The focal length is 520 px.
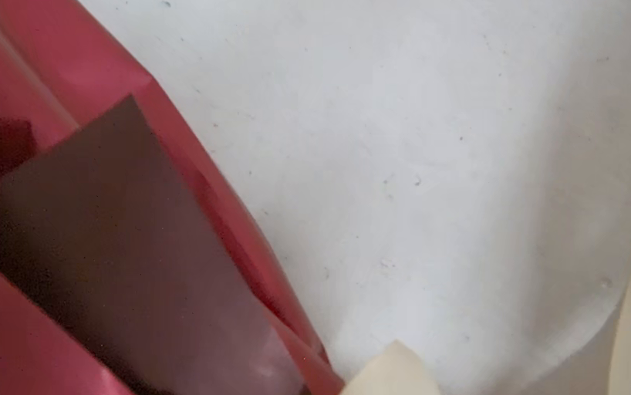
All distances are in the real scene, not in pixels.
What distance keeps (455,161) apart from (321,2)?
0.212 ft

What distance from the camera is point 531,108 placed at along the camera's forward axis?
6.53 inches

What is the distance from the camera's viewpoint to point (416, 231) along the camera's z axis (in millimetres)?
154

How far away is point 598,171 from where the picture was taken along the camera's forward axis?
16.0 cm

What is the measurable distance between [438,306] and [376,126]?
0.055m

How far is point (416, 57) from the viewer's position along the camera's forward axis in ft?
0.560

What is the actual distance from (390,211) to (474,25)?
65 millimetres

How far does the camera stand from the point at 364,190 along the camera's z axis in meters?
0.158

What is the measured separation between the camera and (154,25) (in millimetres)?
173

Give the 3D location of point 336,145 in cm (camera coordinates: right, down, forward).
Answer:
(0.7, -1.4, 16.2)

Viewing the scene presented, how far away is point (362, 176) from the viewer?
159 mm

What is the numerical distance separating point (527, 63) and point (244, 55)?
0.294ft

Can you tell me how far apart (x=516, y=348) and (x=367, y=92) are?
8.5 centimetres

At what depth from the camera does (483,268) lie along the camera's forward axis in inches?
5.93

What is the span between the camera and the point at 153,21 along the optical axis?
0.570 feet

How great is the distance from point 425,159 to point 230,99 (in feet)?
0.206

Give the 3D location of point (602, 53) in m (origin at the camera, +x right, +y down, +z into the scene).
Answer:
(0.092, -0.042, 0.172)

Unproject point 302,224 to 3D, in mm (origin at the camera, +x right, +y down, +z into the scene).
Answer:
(-4, 8, 154)
